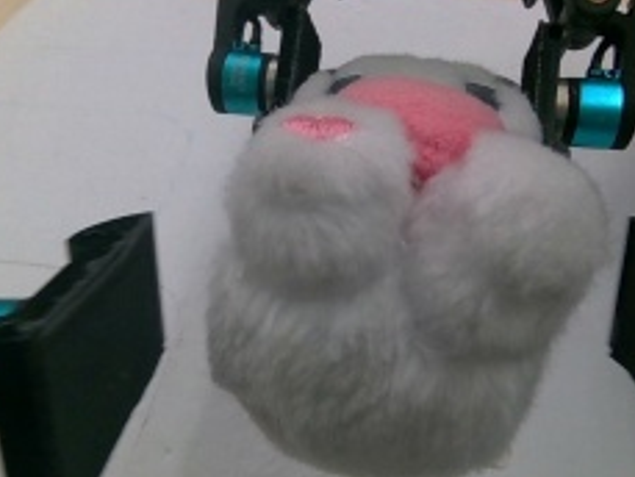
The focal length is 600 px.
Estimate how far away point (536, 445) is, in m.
0.245
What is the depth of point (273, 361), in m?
0.072
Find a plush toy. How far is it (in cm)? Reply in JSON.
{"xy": [411, 256], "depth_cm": 6.8}
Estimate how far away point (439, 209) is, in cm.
6.8
